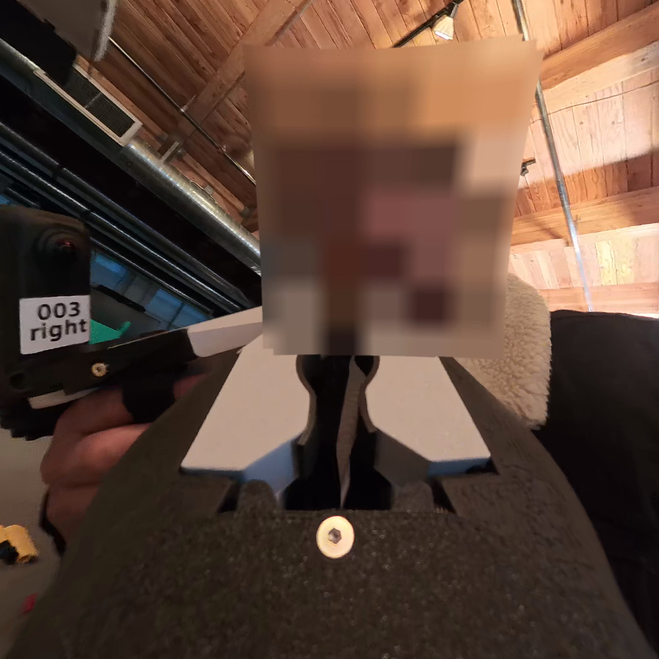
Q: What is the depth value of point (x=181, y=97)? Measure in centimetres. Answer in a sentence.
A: Relative to the camera, point (x=181, y=97) sits at a depth of 318.2 cm.
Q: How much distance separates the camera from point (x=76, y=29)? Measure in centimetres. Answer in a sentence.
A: Relative to the camera, point (x=76, y=29) sits at a depth of 57.4 cm.
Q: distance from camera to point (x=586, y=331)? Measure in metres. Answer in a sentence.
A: Along the camera's viewing axis, point (x=586, y=331) is 0.259 m out.
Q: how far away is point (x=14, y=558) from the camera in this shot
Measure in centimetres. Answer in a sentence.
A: The camera is separated from point (x=14, y=558) by 26.2 cm.
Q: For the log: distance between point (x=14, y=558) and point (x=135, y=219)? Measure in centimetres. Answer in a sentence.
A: As the crow flies, point (x=14, y=558) to point (x=135, y=219) is 563.2 cm.
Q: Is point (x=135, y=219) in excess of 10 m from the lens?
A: no
